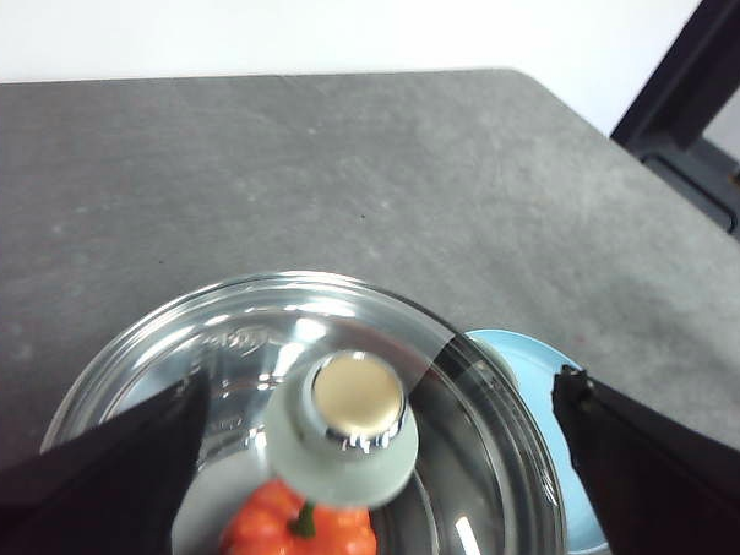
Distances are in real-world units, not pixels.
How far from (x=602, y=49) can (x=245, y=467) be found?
1.23 m

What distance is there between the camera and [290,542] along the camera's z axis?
28.4cm

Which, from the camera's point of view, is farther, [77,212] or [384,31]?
[384,31]

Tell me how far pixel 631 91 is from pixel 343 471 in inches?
59.18

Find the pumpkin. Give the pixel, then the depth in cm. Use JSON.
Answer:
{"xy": [299, 537], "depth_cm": 28.7}

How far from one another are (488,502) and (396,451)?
107 mm

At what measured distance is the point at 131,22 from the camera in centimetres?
61.6

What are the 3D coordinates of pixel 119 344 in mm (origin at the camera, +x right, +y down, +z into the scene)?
(-123, 33, 278)

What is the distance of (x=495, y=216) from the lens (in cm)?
71.1

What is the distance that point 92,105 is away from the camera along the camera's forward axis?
61.4 cm

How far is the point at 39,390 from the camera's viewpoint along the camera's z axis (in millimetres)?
391

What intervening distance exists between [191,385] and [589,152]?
0.93 meters

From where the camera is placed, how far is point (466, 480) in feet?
1.05

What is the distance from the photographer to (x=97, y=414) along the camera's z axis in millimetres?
269

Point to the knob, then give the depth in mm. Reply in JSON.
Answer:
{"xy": [346, 411], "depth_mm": 226}

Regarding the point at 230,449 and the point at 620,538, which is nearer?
the point at 620,538

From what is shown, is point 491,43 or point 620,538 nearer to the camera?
point 620,538

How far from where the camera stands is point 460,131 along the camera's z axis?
83.5 cm

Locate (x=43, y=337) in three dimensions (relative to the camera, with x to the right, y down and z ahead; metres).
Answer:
(-0.240, 0.044, 0.418)
